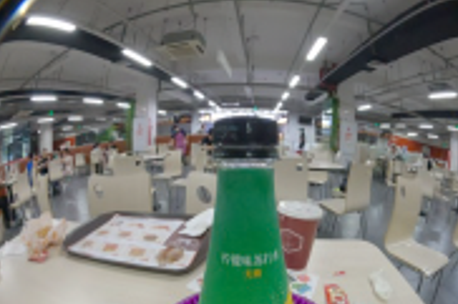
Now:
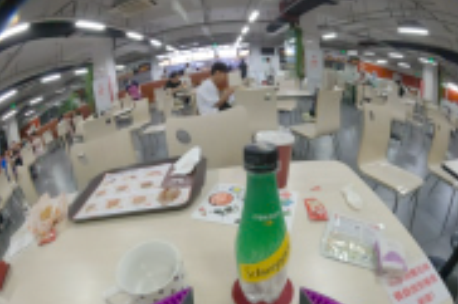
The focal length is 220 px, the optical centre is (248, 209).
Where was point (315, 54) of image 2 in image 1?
[350, 126]
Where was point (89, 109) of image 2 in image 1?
[125, 145]
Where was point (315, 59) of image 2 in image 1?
[350, 131]
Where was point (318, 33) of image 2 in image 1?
[354, 104]
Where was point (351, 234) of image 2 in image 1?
out of view
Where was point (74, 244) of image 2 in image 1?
[59, 275]
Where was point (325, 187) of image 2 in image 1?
[351, 272]
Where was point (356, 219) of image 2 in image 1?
out of view
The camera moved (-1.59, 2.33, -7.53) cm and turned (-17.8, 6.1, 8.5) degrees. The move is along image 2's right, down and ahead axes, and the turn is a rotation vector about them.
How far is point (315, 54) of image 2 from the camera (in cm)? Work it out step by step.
Match in image 1: (350, 126)
Lens distortion: too large to triangulate
Estimated depth: about 505.4 cm
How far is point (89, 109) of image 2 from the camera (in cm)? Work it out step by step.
Match in image 1: (125, 145)
Lens distortion: too large to triangulate
Estimated depth: about 494.5 cm
